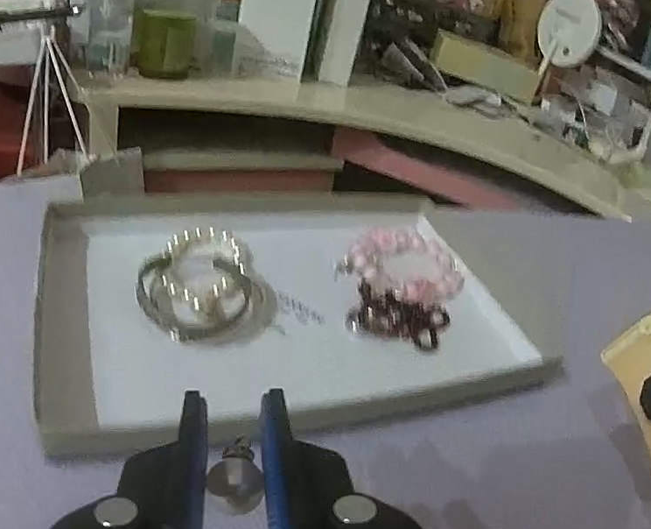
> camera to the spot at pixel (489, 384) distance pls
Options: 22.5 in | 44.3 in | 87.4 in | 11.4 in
11.4 in
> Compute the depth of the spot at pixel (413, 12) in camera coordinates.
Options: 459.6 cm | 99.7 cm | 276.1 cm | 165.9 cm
99.7 cm
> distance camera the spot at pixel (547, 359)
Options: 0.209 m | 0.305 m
0.305 m
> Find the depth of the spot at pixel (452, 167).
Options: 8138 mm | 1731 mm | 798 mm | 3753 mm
798 mm
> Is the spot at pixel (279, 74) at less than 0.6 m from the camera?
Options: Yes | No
No
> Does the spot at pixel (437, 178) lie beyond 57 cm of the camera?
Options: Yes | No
Yes
